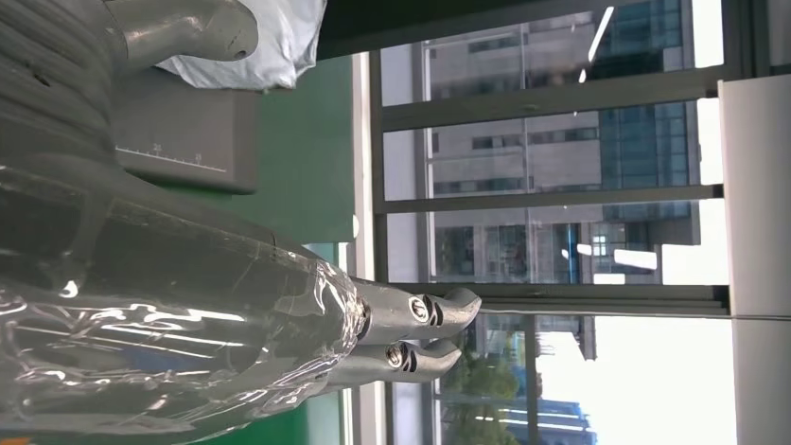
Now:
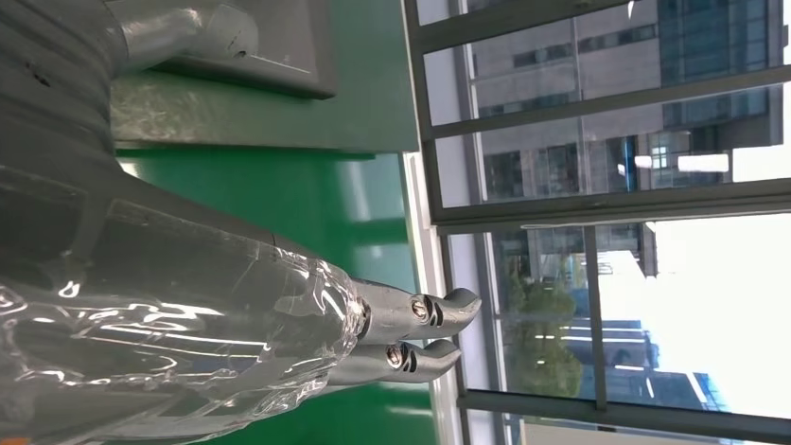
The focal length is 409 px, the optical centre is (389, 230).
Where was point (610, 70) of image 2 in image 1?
[556, 162]
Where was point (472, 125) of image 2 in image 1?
[425, 204]
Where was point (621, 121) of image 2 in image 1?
[565, 210]
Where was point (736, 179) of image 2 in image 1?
[665, 274]
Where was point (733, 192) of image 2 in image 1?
[662, 291]
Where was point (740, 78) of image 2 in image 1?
[666, 183]
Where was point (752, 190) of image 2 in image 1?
[678, 292]
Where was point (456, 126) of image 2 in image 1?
[409, 203]
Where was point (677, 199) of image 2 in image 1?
[615, 288]
